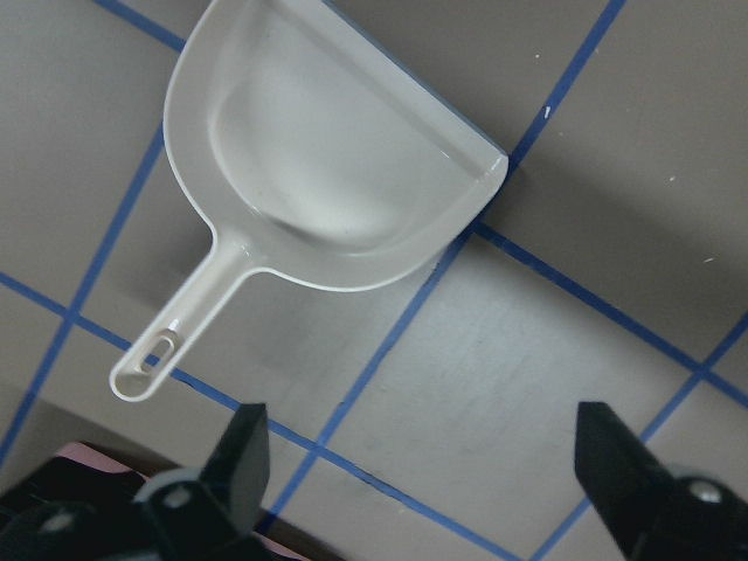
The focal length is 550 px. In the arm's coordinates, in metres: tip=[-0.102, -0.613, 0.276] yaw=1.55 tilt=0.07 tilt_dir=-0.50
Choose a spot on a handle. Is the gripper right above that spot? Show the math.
Handle: pixel (229, 271)
Where the gripper would land: (416, 236)
Gap right in the picture ≈ -0.132 m
Gap up in the picture ≈ -0.015 m
Picture right, in the arm's axes = (cos(yaw), sin(yaw)) = (cos(1.55), sin(1.55)) = (0.021, 1.000)
Picture up, in the arm's axes = (-sin(yaw), cos(yaw)) = (-1.000, 0.021)
Move = gap right × picture right + gap up × picture up = -0.132 × (0.021, 1.000) + (-0.015) × (-1.000, 0.021) = (0.012, -0.132) m
Target = tip + move = (-0.102, -0.613) + (0.012, -0.132) = (-0.090, -0.745) m
Distance to move = √(0.012² + (-0.132)²) = 0.133 m
Lined up (within 0.02 m)? 0.133 ≥ 0.02, so no
